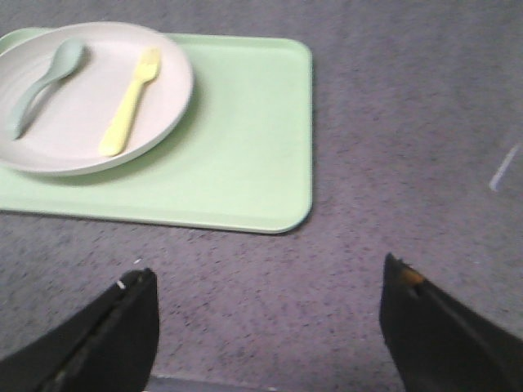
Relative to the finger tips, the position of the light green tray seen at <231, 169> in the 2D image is higher.
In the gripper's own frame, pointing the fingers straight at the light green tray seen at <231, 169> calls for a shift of 1.2 in left and 1.8 in down.
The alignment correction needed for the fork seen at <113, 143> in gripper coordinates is 5.8 in left and 1.1 in down.
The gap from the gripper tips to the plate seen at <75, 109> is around 15.1 in.
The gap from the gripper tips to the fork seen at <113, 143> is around 12.7 in.
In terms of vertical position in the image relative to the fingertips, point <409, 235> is further up.
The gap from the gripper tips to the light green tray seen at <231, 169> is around 10.5 in.
